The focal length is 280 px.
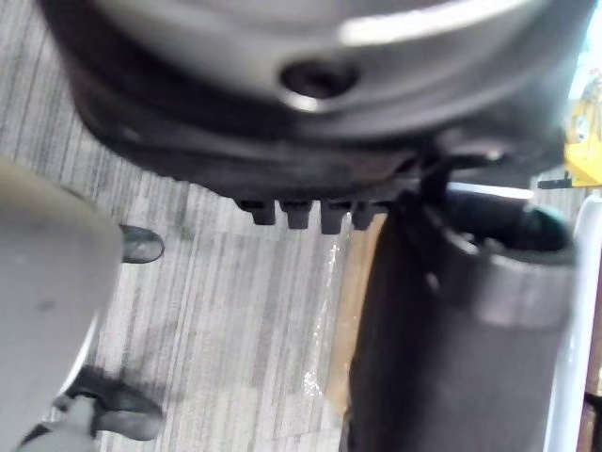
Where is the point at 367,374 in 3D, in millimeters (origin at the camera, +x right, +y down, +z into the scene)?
(12, 31, 65)

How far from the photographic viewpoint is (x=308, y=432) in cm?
82.4

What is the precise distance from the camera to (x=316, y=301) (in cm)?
75.1

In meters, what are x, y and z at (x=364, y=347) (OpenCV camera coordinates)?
(0.012, 0.025, 0.066)

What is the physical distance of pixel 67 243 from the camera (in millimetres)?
115

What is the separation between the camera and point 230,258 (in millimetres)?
623

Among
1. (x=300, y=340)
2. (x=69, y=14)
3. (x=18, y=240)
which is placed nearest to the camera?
(x=69, y=14)

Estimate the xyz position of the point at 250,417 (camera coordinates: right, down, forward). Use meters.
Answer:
(-0.161, 0.450, 0.712)

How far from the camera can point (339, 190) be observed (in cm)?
6.1

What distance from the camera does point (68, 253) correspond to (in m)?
0.12

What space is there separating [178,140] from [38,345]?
0.11m

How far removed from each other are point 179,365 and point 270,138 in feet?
2.27

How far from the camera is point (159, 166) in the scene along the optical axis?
0.06m

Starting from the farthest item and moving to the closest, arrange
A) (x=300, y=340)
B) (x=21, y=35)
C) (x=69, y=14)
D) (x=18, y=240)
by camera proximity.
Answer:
(x=300, y=340) → (x=21, y=35) → (x=18, y=240) → (x=69, y=14)

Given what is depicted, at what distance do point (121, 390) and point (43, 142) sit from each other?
461mm

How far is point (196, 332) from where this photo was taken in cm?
61.3

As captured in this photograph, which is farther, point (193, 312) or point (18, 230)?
point (193, 312)

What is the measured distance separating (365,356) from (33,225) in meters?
0.12

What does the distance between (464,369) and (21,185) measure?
0.499 feet

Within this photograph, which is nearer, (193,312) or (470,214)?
(470,214)

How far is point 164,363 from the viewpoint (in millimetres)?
593

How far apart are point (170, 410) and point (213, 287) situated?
0.28 meters

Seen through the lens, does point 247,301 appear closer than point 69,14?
No
